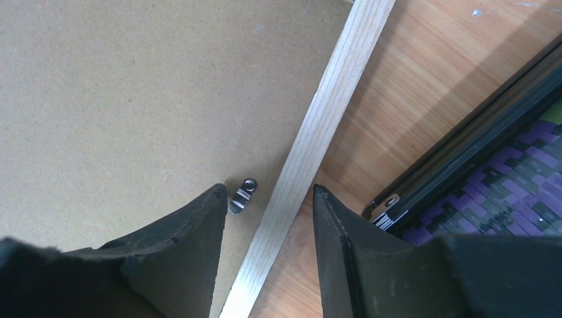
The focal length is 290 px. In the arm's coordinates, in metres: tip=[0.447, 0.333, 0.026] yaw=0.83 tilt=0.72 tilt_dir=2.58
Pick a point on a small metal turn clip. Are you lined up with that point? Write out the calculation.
Small metal turn clip: at (242, 195)
Where the gripper would land if lowered vertically: (269, 188)
Error right in the picture ≈ -0.014 m
Error up in the picture ≈ -0.004 m
Picture right, in the arm's axes = (cos(yaw), sin(yaw)) = (cos(0.83), sin(0.83)) = (0.675, 0.738)
Picture up, in the arm's axes = (-sin(yaw), cos(yaw)) = (-0.738, 0.675)
Move = error right · picture right + error up · picture up = -0.014 · (0.675, 0.738) + (-0.004) · (-0.738, 0.675) = (-0.006, -0.013) m
Goal = tip + move = (0.447, 0.333) + (-0.006, -0.013) = (0.441, 0.320) m
Length of the move = √((-0.006)² + (-0.013)²) = 0.014 m
Lined up (within 0.02 m)? 0.014 < 0.02, so yes
